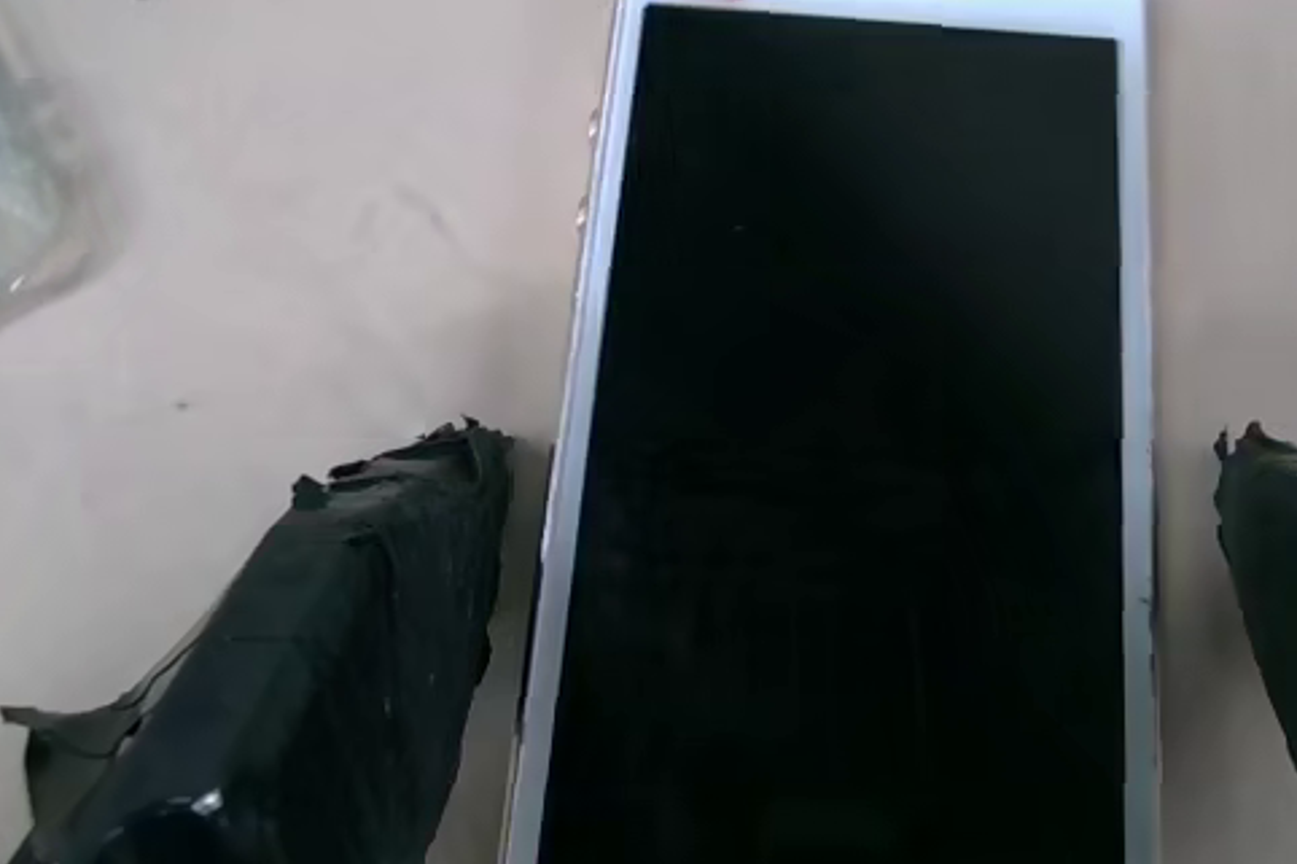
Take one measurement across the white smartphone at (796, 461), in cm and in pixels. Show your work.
Real size ≈ 5.5 cm
Endpoints: (555, 461), (1150, 461)
Size in the image = 1150 − 555 = 595 px
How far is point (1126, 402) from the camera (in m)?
0.100
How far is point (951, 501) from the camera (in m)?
0.096
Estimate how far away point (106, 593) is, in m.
0.100
